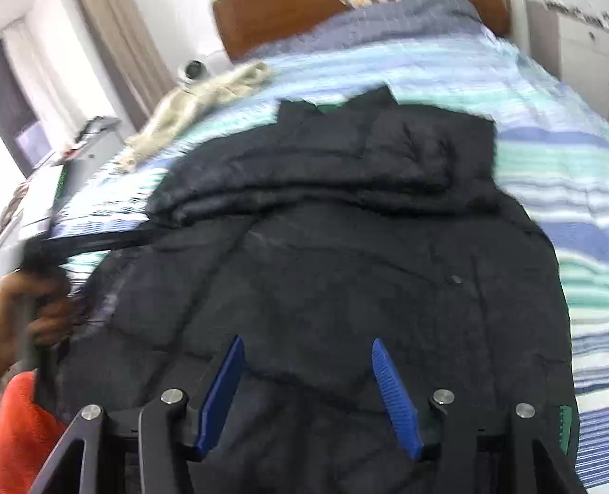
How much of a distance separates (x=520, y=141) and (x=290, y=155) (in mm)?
329

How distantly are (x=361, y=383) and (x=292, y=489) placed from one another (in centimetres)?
7.0

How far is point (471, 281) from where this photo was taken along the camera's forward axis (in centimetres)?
17.6

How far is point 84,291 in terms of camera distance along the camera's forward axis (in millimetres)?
304

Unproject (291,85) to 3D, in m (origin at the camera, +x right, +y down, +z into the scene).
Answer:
(-0.040, -0.511, 0.817)

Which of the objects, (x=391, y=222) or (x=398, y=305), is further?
(x=391, y=222)

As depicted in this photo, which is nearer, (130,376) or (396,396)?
(396,396)

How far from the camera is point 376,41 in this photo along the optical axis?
107.6 cm

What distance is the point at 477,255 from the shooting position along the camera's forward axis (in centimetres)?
19.1

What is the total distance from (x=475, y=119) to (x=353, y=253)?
1.000 feet

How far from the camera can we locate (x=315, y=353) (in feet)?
0.532

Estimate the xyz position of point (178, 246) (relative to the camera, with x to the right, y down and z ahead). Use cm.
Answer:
(-14.1, -0.2, 30.2)

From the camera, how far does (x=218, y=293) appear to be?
0.732ft

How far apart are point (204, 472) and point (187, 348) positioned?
96 mm

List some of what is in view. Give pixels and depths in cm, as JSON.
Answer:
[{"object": "jacket", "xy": [335, 242], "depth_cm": 22.6}]

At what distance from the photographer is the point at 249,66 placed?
0.915 m

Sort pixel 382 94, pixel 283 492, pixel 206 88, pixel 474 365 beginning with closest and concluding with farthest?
pixel 283 492
pixel 474 365
pixel 382 94
pixel 206 88

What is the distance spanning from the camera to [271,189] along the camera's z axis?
0.294 meters
